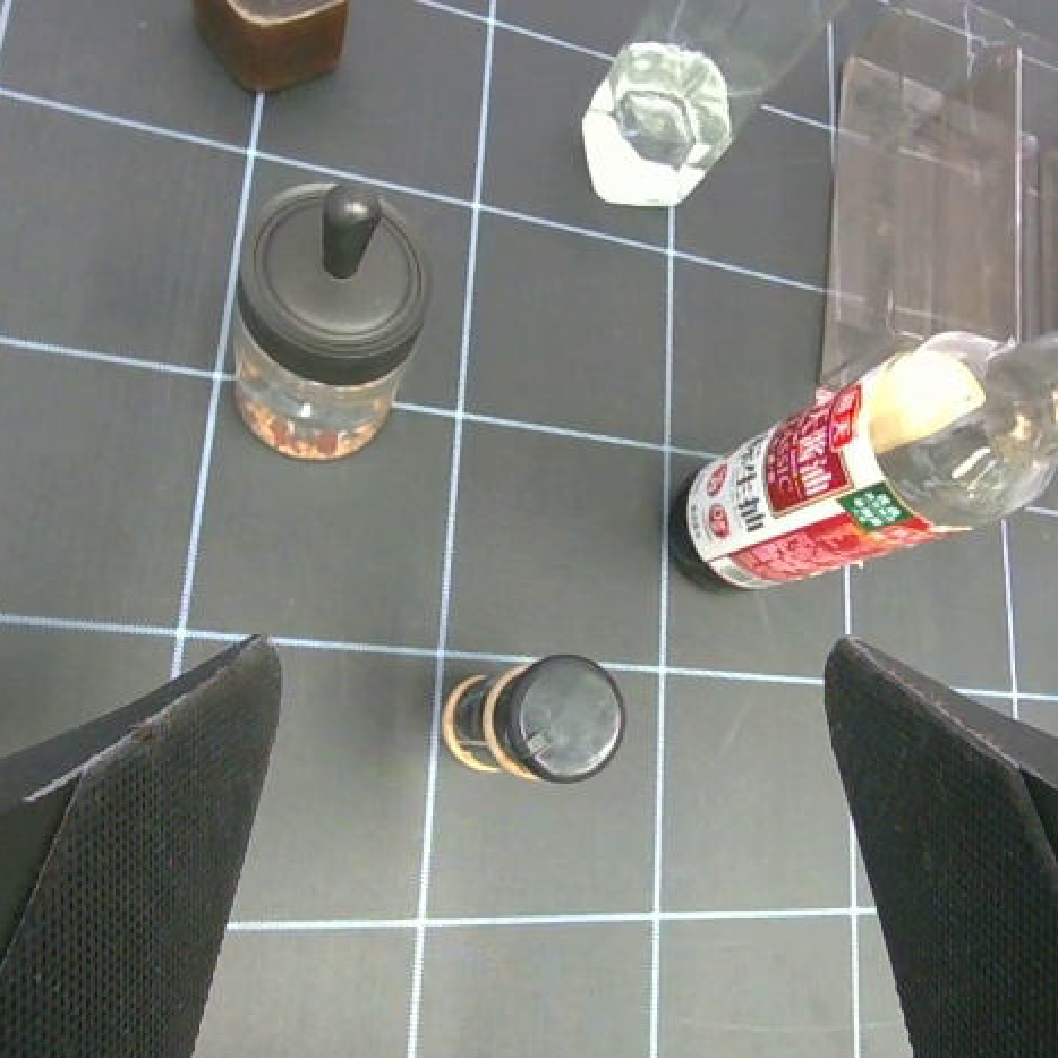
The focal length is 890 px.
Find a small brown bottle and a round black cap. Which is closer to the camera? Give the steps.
Small brown bottle: at (275, 44), depth ≈ 37.4 cm
Round black cap: at (334, 261), depth ≈ 27.1 cm
Depths: 27.1 < 37.4
Closer: round black cap
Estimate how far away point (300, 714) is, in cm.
35.6
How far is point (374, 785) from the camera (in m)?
0.361
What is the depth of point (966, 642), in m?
0.479
